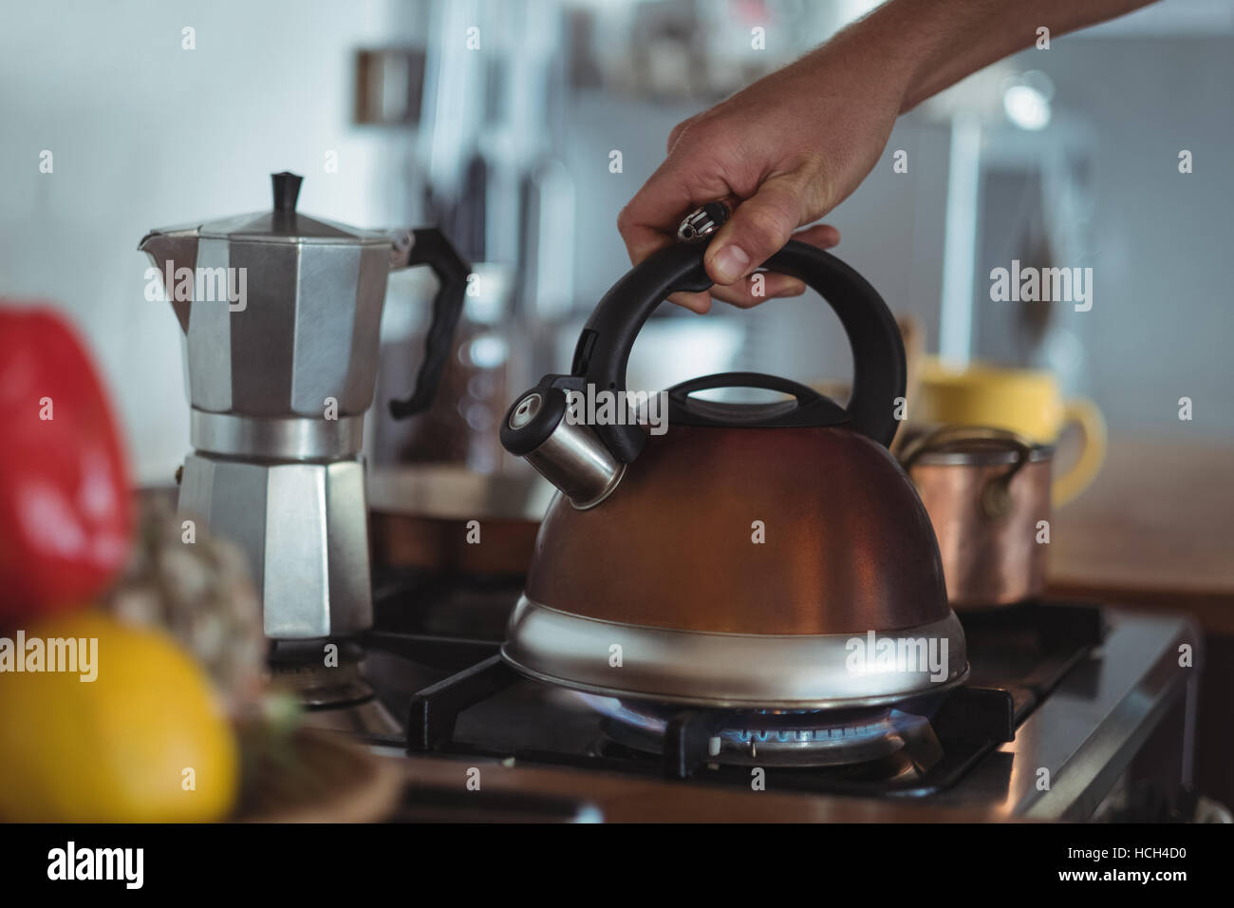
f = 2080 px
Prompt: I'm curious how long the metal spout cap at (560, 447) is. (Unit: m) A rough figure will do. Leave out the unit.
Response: 0.05

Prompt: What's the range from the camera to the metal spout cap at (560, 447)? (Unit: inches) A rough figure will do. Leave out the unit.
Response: 32

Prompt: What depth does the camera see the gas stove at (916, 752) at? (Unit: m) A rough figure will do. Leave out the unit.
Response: 0.85

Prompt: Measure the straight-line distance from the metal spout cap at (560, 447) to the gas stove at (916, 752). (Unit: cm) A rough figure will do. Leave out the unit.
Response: 19

